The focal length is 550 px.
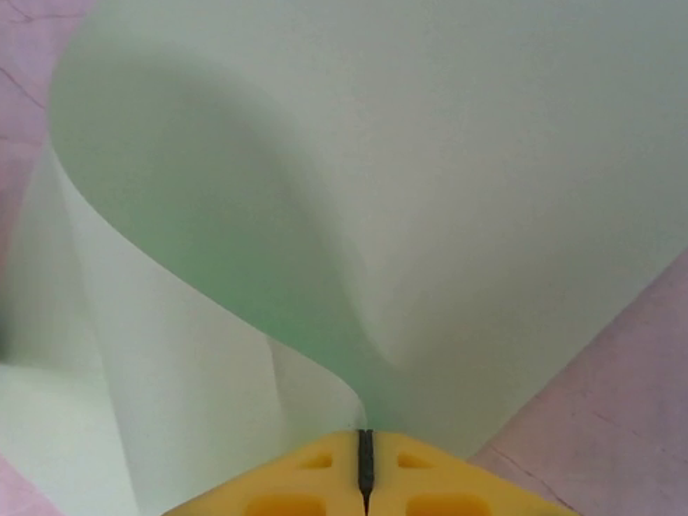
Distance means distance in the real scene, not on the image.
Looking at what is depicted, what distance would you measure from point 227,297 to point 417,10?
0.06m

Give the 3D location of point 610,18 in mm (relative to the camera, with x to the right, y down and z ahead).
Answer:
(36, -33, 73)

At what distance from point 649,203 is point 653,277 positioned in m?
0.01

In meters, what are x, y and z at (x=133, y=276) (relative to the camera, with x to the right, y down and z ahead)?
(-0.042, 0.004, 0.112)

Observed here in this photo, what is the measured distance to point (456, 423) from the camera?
0.311 feet

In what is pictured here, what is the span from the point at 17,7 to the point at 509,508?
0.394ft

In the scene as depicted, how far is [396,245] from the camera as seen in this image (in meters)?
0.09

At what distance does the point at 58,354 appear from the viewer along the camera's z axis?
0.12 meters

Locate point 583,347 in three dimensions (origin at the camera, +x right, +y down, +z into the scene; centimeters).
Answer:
(3.8, 1.4, 8.5)

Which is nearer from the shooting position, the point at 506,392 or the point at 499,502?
the point at 499,502

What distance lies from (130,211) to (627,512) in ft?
0.34

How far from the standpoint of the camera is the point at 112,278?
0.373ft

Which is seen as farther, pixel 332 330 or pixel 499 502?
pixel 332 330

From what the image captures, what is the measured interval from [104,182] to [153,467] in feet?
0.21

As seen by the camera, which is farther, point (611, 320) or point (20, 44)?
point (20, 44)

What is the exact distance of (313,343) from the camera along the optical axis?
0.10 metres

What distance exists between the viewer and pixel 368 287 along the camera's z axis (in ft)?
0.31

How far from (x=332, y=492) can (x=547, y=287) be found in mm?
44

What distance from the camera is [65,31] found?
103 millimetres

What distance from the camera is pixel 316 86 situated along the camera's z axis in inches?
3.52

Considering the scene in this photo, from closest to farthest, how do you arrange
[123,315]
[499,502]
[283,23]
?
[499,502] → [283,23] → [123,315]

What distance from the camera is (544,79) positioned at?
7.8cm

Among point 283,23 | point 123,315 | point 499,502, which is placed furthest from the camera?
point 123,315
